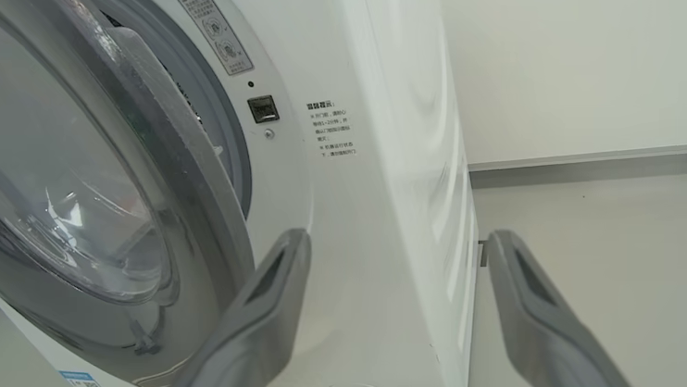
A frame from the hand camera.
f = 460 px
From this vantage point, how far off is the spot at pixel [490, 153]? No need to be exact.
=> ~39 in.
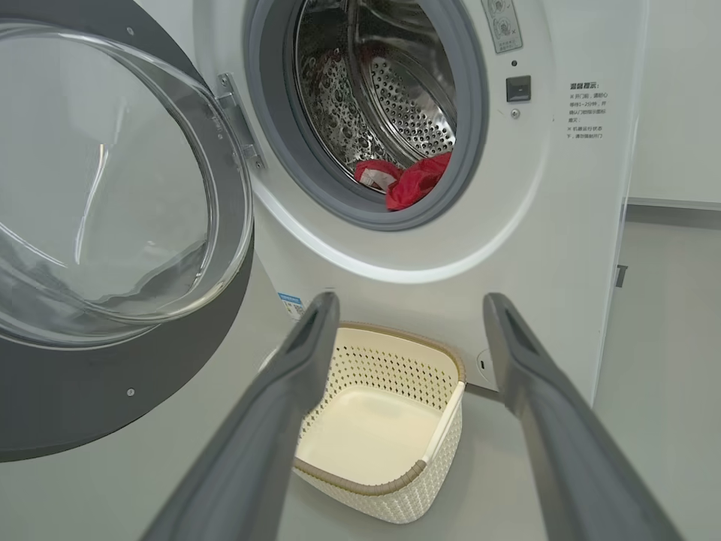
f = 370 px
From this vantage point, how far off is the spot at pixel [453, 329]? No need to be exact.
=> ~21 in.
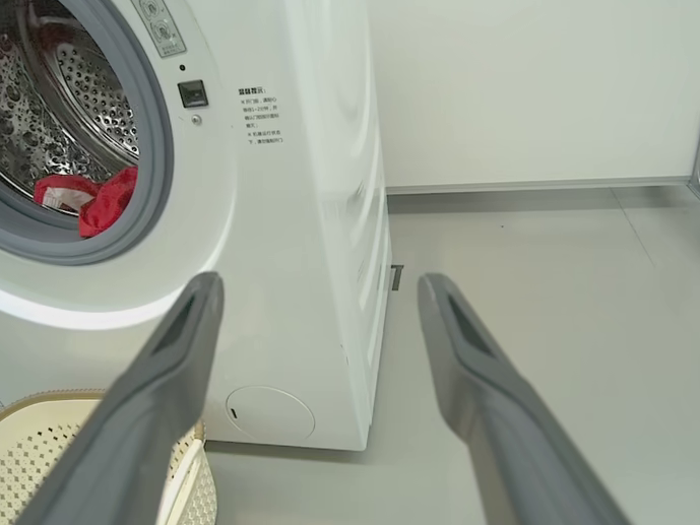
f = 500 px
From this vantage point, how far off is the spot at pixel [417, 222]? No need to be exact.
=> ~45 in.
